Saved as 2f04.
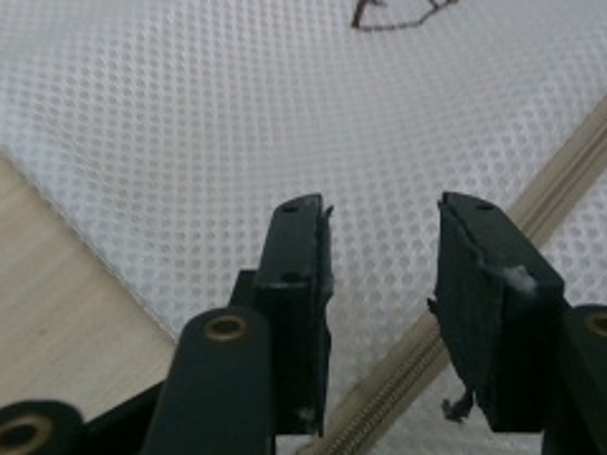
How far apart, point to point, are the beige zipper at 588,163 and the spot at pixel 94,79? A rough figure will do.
Around 16 cm.
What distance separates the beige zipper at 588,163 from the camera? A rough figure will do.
Around 17 cm.
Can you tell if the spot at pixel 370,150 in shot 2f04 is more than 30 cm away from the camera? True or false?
False.
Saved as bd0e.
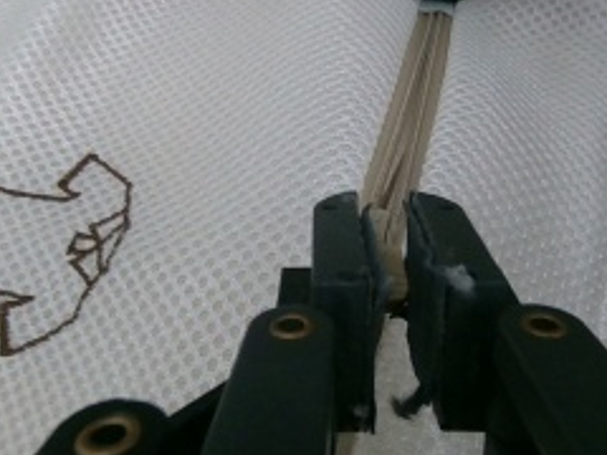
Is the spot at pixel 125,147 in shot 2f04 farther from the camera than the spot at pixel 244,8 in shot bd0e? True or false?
False.
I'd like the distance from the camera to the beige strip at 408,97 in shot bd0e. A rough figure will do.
Around 18 cm.
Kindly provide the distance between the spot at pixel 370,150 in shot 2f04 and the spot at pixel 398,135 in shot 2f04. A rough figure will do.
Around 1 cm.
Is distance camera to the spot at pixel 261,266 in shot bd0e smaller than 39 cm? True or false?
True.
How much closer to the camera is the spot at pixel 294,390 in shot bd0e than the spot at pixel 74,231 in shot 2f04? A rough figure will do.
10 cm.
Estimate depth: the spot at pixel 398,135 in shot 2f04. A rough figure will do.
Around 18 cm.
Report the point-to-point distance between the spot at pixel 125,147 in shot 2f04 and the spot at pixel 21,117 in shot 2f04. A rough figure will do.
Around 3 cm.
